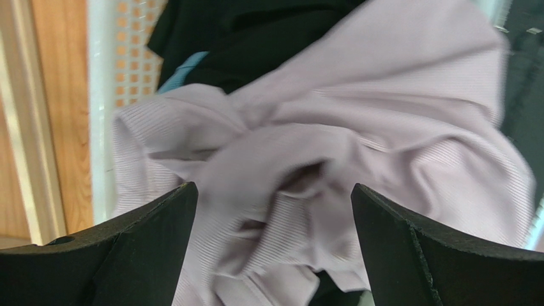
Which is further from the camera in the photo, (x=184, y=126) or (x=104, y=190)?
(x=104, y=190)

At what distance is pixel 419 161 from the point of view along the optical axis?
16.2 cm

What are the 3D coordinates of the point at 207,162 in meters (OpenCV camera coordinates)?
(-0.041, 0.004, 0.162)

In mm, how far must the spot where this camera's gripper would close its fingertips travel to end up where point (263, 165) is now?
15

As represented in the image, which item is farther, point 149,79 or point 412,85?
point 149,79

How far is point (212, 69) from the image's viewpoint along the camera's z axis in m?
0.18

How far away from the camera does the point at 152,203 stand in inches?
4.23

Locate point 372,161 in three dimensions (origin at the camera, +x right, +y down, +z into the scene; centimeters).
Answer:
(5.6, 0.4, 16.2)

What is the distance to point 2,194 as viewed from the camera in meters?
0.38

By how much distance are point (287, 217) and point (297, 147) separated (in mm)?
44

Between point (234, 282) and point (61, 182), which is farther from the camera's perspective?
point (61, 182)

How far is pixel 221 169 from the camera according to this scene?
15.6cm

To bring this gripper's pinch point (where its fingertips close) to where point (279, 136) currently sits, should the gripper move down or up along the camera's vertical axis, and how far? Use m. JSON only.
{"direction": "up", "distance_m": 0.028}

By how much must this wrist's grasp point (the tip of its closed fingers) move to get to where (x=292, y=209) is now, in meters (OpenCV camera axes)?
(0.010, 0.013, 0.010)

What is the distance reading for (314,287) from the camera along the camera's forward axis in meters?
0.20

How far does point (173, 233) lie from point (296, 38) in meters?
0.14

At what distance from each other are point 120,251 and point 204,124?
0.10 meters

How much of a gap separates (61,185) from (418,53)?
42.9cm

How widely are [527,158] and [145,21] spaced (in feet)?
1.27

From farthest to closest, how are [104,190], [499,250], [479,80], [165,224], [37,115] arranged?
[37,115], [104,190], [479,80], [165,224], [499,250]

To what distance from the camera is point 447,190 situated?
165 mm

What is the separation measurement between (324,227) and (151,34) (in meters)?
0.21

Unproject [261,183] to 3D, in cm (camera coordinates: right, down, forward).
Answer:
(-0.8, 1.6, 15.0)

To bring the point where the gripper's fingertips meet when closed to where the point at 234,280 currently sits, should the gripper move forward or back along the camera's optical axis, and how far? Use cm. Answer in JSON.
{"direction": "forward", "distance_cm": 2.1}

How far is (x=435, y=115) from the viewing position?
6.44 inches

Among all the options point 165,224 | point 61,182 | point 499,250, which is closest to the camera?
point 499,250

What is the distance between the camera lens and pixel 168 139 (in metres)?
0.16
